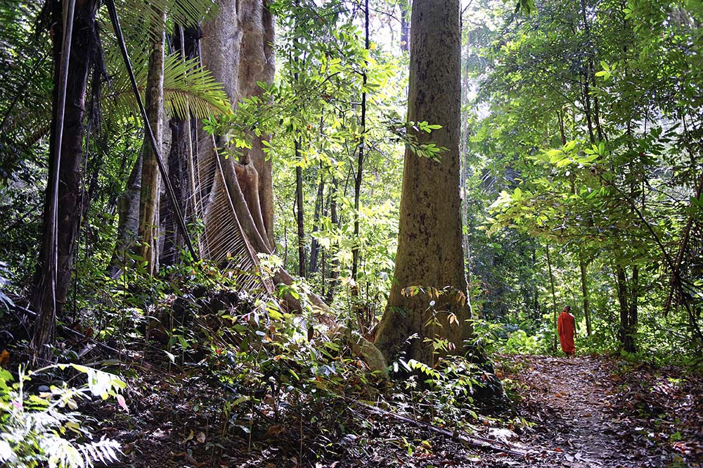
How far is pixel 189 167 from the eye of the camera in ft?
17.9

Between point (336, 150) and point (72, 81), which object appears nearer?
point (72, 81)

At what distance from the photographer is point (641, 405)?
211 inches

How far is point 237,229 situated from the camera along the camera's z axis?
6426 millimetres

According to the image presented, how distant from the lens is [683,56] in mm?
5230

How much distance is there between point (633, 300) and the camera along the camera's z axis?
924 cm

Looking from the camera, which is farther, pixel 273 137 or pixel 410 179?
pixel 273 137

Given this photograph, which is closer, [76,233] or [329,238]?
[76,233]

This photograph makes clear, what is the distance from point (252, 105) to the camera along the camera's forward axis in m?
5.58

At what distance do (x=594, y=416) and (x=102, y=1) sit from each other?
20.4 ft

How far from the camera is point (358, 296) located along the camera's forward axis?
6.56 m

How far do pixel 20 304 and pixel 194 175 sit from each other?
3346 mm

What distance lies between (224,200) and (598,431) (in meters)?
5.32

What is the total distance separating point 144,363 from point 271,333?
1.05m

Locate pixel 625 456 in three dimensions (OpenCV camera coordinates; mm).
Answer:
(2372, 1925, 4086)

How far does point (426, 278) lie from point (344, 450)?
9.01 ft

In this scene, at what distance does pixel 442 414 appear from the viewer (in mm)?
4301

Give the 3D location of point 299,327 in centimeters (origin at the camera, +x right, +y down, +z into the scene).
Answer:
(-43, 76, 386)

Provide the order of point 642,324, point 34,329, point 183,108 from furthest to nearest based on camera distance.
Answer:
point 642,324, point 183,108, point 34,329

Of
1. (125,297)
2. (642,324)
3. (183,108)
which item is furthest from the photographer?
(642,324)

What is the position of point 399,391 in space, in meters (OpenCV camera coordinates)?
(0.50, 1.63, 4.88)

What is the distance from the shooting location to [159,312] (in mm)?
4078

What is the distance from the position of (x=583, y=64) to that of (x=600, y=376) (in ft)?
21.8
